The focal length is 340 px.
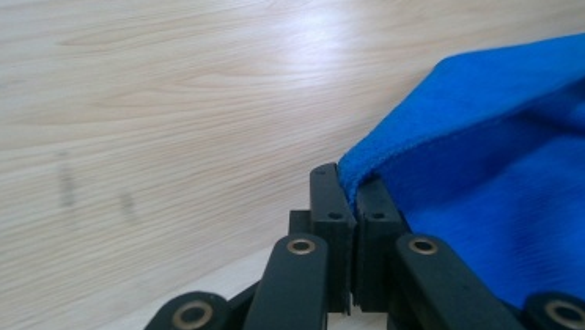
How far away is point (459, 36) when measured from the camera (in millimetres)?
238

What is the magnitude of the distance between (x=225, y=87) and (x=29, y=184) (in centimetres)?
9.8

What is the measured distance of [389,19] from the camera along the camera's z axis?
24.2cm

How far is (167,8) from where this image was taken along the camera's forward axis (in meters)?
0.226

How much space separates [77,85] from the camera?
0.179 meters

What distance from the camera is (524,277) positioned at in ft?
0.340

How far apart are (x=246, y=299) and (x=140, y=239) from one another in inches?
3.21

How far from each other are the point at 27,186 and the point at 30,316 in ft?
0.179

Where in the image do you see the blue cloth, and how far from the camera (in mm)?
(524, 189), 138 mm

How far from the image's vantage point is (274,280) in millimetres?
61

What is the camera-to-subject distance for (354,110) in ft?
0.605

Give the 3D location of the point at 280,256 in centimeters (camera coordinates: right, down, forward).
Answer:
(-0.2, 1.9, 6.8)

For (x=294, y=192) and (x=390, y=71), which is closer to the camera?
(x=294, y=192)

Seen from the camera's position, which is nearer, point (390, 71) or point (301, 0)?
point (390, 71)

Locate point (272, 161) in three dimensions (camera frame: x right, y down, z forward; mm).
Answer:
(-9, -2, 160)

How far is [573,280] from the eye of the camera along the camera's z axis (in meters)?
0.101

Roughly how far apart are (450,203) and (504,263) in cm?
2.9

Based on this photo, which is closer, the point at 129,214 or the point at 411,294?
the point at 411,294
